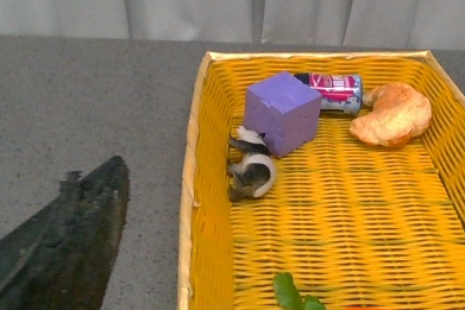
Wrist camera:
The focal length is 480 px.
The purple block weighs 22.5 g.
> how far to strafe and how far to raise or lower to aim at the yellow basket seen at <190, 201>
3.0 inches left / 7.4 inches down
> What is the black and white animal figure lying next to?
It is lying next to the purple block, inside the yellow basket.
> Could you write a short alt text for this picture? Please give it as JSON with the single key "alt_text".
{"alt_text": "A yellow woven basket on a grey speckled surface, holding a purple block, a can, a croissant and a small black and white toy animal."}
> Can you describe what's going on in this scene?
A yellow woven basket sits on a grey speckled surface, with a pale curtain-like backdrop behind it. Inside are a purple block, a can, a croissant and a small black and white animal figure, with something green peeking in at the bottom edge. A dark gripper part reaches in from the left.
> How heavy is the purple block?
The purple block weighs 22.5 g.
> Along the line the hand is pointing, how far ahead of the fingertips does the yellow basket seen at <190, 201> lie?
7.5 inches
